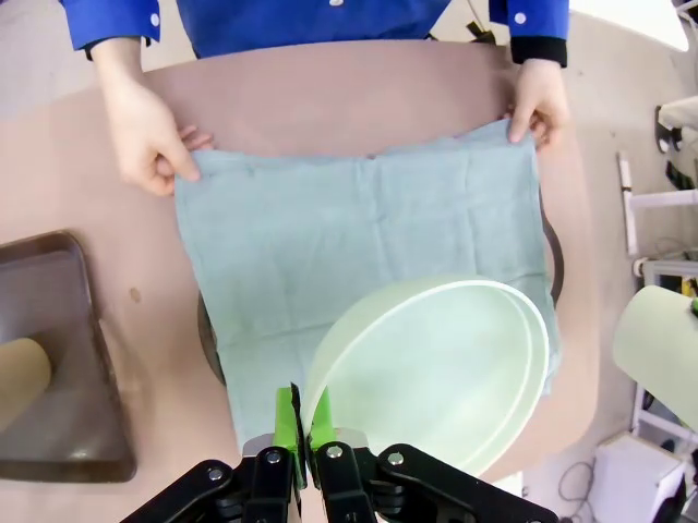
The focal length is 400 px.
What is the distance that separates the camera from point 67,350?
0.362 metres

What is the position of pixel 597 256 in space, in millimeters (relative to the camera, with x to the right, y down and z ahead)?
(1163, -61, 1531)

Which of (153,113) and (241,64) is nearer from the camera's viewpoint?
(153,113)

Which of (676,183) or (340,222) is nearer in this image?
(340,222)

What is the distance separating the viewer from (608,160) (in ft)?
4.995

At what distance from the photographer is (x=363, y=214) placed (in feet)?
1.339

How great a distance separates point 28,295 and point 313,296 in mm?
329

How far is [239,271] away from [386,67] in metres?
0.284

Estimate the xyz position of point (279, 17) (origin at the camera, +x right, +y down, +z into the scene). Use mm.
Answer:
(-65, -273, 365)

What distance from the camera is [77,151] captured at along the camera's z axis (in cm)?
35.6

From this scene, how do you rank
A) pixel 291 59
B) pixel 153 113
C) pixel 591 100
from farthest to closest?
pixel 591 100 → pixel 291 59 → pixel 153 113

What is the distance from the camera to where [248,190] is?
0.374 m

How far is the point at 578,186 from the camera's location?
0.474 meters

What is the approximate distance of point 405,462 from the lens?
9.5cm

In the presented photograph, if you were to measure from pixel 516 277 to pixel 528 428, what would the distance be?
223 mm

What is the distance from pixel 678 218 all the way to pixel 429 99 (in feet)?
7.235

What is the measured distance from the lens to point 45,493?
1.190 ft

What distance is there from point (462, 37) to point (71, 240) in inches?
61.82

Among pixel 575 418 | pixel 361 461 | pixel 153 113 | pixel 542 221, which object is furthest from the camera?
pixel 575 418

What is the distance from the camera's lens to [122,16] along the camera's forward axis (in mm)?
252

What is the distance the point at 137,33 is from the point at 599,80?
6.691 feet

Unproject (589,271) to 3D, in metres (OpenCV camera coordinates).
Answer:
(0.355, 0.003, 0.487)

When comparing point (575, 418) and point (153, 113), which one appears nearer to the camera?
point (153, 113)
